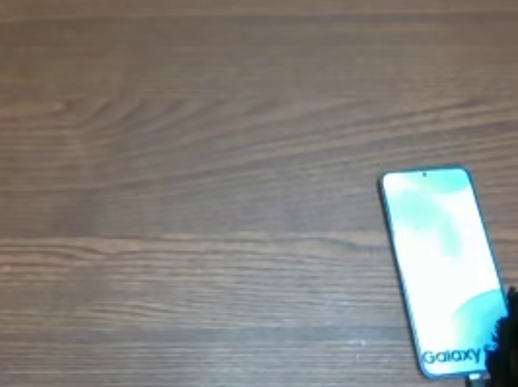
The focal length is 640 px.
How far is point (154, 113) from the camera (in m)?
0.550
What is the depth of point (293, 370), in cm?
45.6
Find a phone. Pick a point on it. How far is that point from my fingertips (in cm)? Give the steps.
Where the fingertips would meet: at (195, 333), depth ≈ 9.5 cm
Phone: at (441, 244), depth ≈ 49.5 cm
Forward = object depth - fingertip depth = 49.5 - 9.5 = 40.0 cm
Right of the fingertips ≈ 18.8 cm
Down from the fingertips ≈ 7.2 cm
Total distance = sqrt(forward^2 + right^2 + down^2) = sqrt(40.0^2 + 18.8^2 + 7.2^2) = 44.8 cm
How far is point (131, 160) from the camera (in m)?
0.529
